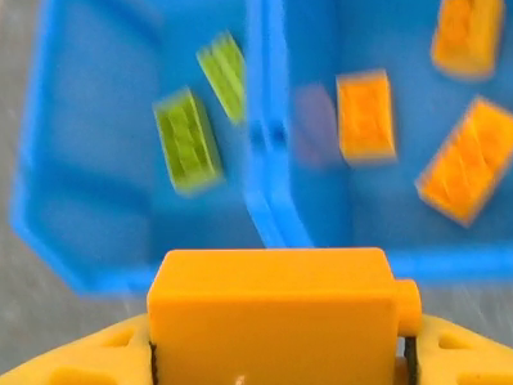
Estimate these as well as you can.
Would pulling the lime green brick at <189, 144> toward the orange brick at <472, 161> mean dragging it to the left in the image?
no
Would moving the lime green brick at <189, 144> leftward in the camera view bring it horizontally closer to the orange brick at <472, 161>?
no
